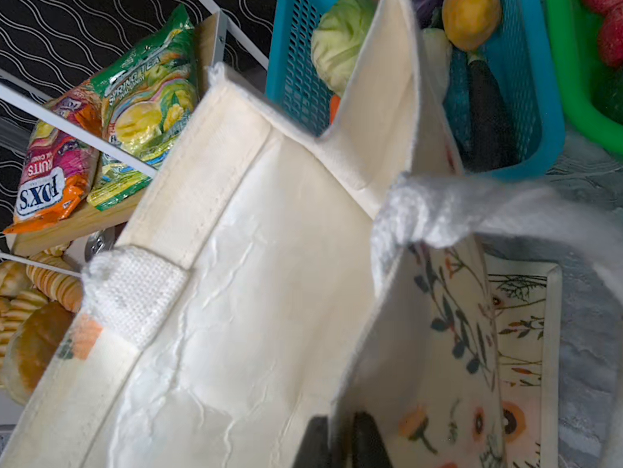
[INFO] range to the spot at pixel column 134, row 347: 8.4 in
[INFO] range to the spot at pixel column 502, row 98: 13.8 in
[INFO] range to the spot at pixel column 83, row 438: 8.4 in
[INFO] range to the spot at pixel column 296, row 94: 17.3 in
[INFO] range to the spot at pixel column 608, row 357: 11.1 in
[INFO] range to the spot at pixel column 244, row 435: 8.1 in
